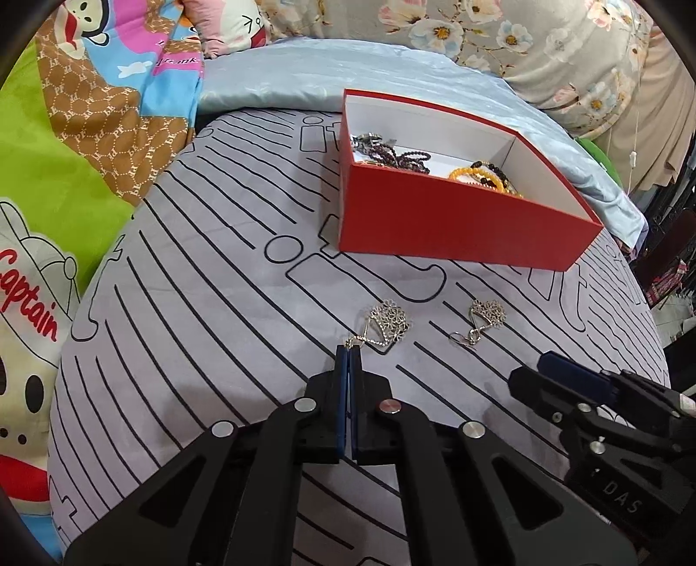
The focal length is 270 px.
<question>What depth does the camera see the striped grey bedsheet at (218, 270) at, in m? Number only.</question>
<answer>0.155</answer>
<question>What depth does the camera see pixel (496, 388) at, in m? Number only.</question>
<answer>0.136</answer>
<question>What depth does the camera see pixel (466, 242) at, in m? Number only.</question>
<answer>0.171</answer>
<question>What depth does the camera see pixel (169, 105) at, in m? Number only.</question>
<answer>0.251</answer>
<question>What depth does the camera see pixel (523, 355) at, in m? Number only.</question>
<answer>0.150</answer>
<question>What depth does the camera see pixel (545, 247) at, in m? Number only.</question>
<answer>0.173</answer>
